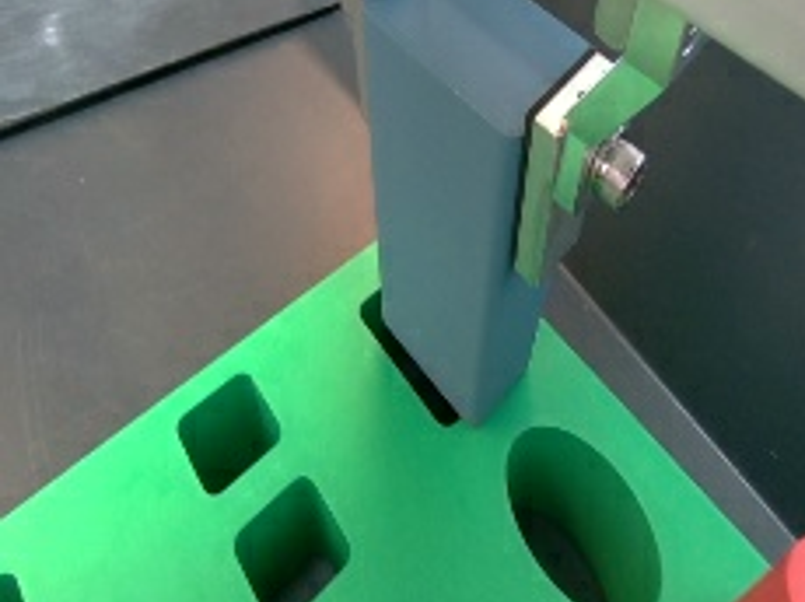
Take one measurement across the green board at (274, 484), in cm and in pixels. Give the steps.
Real size: about 20.6 cm
Edge pixels: (50, 484), (691, 484)
Size in the image = 691 - 50 = 641 px
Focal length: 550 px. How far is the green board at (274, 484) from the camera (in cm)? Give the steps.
Distance = focal length * real size / size in the image = 550 * 20.6 / 641 = 17.7 cm
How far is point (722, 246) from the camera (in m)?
0.23
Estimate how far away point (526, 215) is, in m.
0.12
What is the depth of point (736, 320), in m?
0.23
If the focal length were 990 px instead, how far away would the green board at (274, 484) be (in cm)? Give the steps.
Distance = focal length * real size / size in the image = 990 * 20.6 / 641 = 31.8 cm
